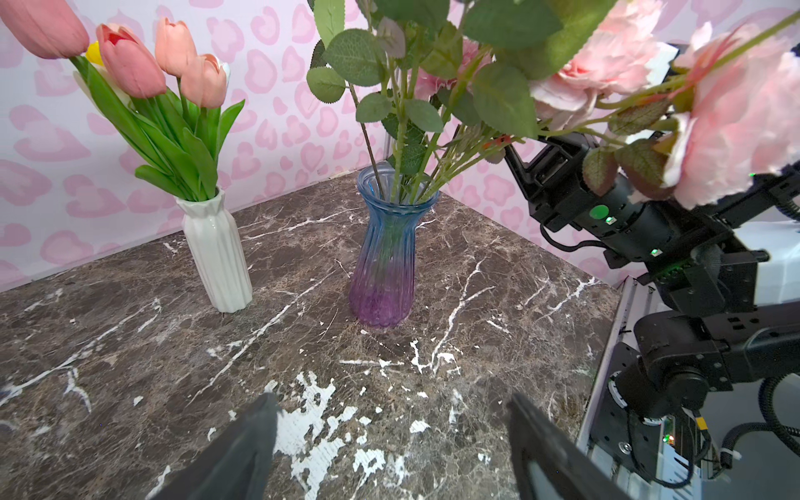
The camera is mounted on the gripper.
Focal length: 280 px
Q: If a bug swapped left and right in a detector, which object would it wrongly call the left one, the white vase at (209,224) or the purple vase at (381,285)?
A: The purple vase
Q: After spinning the image half a turn, is the white vase at (209,224) on the left-hand side?
A: No
